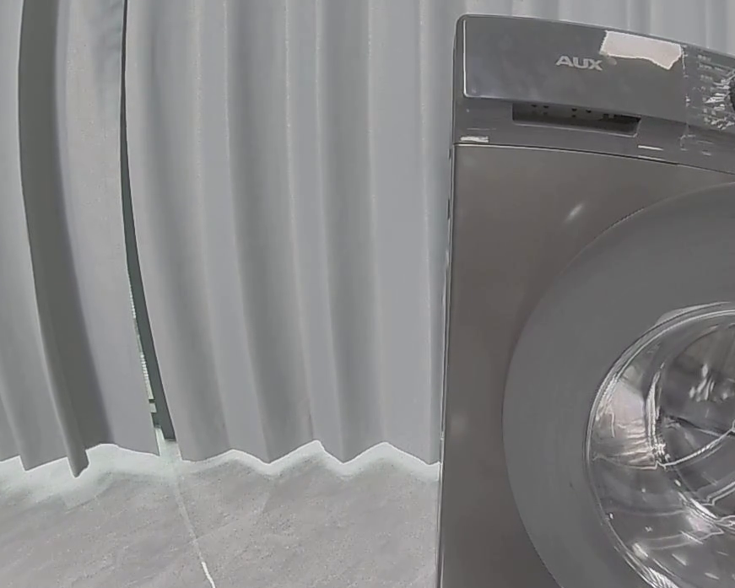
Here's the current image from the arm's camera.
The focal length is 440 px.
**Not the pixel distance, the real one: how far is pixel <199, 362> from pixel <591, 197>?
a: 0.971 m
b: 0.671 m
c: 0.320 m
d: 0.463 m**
a

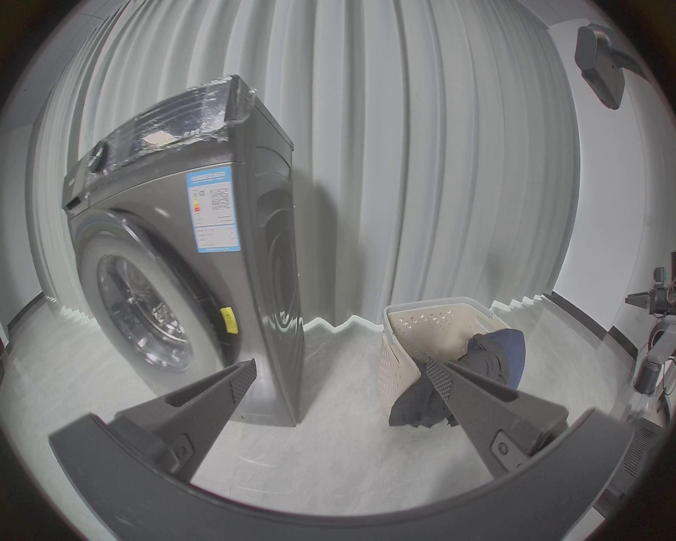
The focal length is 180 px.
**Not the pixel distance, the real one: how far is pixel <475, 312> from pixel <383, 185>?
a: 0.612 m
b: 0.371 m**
a

